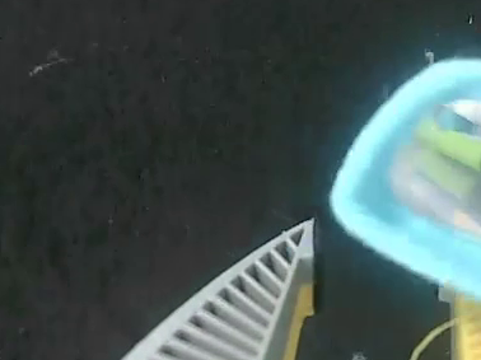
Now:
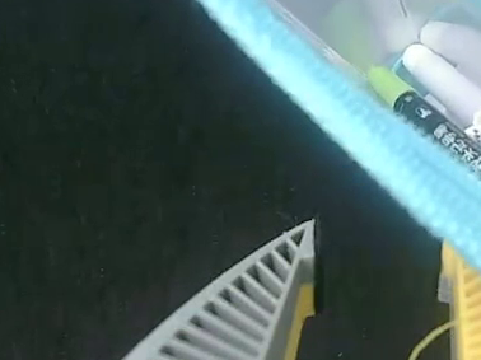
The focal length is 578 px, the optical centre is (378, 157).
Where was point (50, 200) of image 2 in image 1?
[190, 181]
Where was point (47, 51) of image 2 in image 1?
[193, 45]
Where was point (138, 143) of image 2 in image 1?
[270, 134]
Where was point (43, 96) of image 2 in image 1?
[188, 85]
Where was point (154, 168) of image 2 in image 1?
[284, 158]
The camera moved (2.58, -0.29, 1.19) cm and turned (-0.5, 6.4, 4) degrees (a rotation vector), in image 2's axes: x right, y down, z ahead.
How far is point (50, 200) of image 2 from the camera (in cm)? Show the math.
In image 1: (190, 181)
Lens distortion: small
With the camera's turn undone = (190, 181) rotated by (0.5, -6.4, -4) degrees = (118, 193)
Parallax in x = 118 − 50 = 68 px
Pixels from centre = 118 − 378 = -260 px
Depth = (focal length × move right − pixels from centre × move ahead) ÷ parallax = (578 × 2.58 − (-260) × 1.19) ÷ 68 = (1491.24 − (-309.4)) ÷ 68 = 1800.64 ÷ 68 = 26.5 cm
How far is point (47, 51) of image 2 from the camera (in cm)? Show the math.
In image 1: (193, 45)
Lens distortion: small
With the camera's turn undone = (193, 45) rotated by (0.5, -6.4, -4) degrees = (110, 51)
Parallax in x = 110 − 47 = 63 px
Pixels from centre = 110 − 378 = -268 px
Depth = (focal length × move right − pixels from centre × move ahead) ÷ parallax = (578 × 2.58 − (-268) × 1.19) ÷ 63 = (1491.24 − (-318.92)) ÷ 63 = 1810.16 ÷ 63 = 28.7 cm
